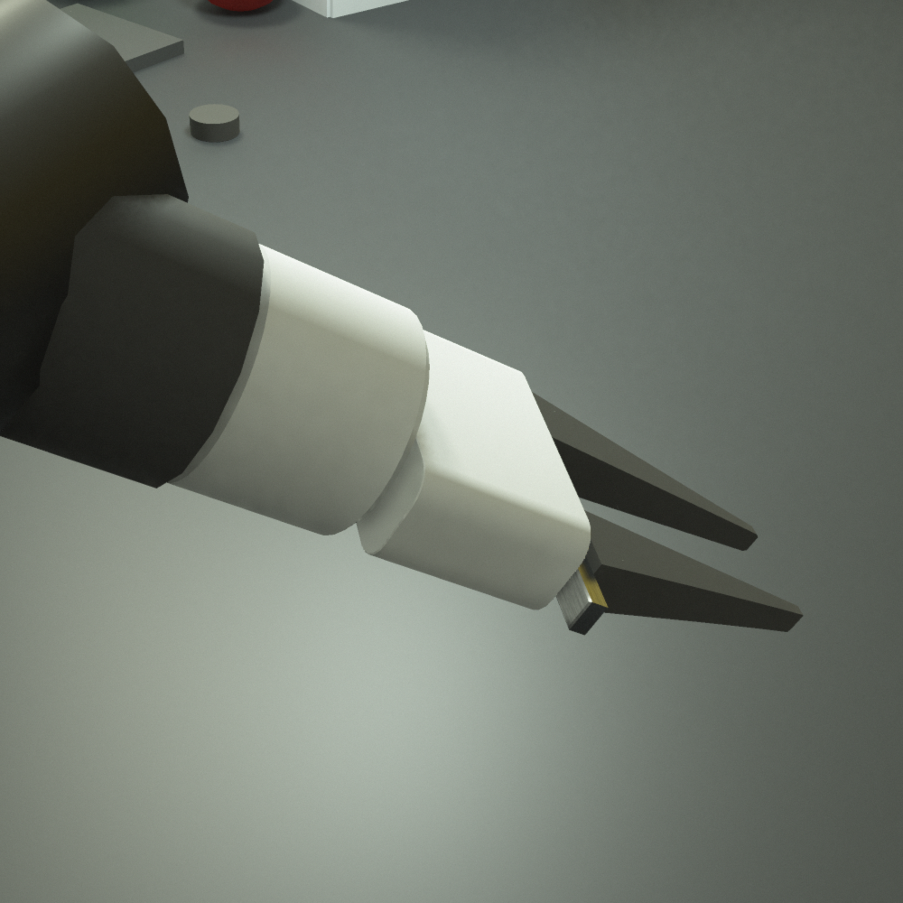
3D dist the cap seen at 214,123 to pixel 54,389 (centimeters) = 62.3
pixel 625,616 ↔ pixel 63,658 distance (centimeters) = 21.2
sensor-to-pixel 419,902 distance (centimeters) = 46.4
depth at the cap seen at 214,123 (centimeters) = 90.9
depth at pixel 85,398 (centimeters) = 32.1
